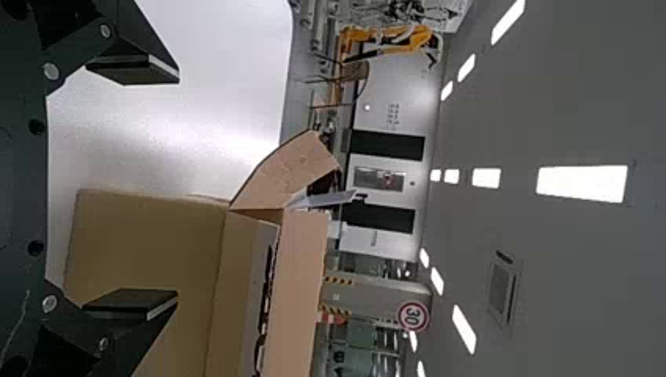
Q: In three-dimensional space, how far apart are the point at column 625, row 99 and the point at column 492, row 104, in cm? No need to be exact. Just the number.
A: 321
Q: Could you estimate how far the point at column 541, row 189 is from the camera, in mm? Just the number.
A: 3454
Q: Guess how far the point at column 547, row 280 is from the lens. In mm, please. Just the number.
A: 3168
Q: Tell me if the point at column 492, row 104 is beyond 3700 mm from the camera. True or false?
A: True
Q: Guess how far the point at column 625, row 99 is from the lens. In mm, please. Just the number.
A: 2473
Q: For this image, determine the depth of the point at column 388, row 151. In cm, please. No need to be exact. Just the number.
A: 1094
